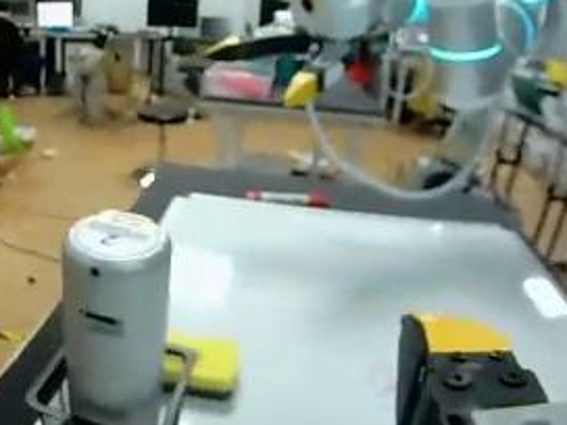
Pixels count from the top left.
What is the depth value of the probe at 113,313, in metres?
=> Roughly 0.171 metres.
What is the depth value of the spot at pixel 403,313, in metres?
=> Roughly 0.493 metres.
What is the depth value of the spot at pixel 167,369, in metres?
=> Roughly 0.255 metres.
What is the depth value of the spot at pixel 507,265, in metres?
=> Roughly 0.615 metres.
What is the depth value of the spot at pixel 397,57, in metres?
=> Roughly 4.719 metres.
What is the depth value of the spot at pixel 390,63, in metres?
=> Roughly 4.729 metres.
